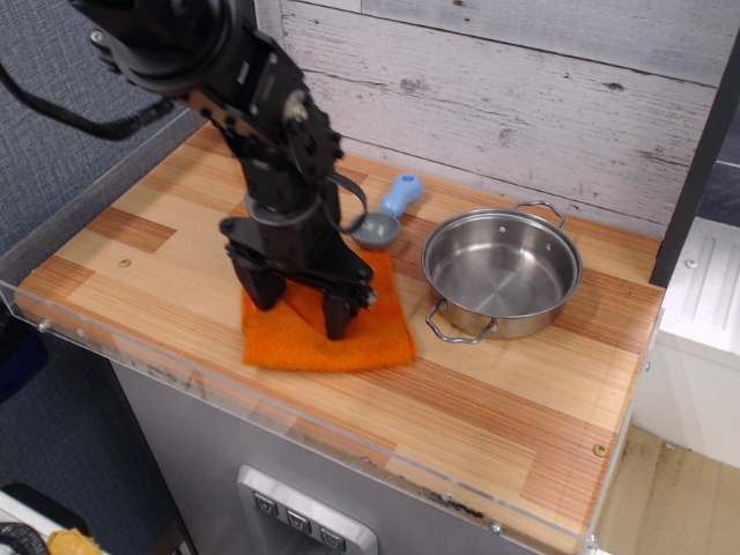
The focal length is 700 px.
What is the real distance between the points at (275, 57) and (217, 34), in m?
0.049
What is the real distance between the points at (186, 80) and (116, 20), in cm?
3.0
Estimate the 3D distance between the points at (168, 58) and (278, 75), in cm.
6.5
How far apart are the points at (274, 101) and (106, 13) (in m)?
0.088
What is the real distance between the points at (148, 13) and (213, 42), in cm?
2.9
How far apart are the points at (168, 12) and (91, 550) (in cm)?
18.9
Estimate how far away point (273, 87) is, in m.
0.289
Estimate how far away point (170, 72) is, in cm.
23.8
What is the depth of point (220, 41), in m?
0.235
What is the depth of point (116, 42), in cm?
23.8
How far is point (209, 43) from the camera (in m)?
0.235
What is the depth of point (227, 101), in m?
0.276
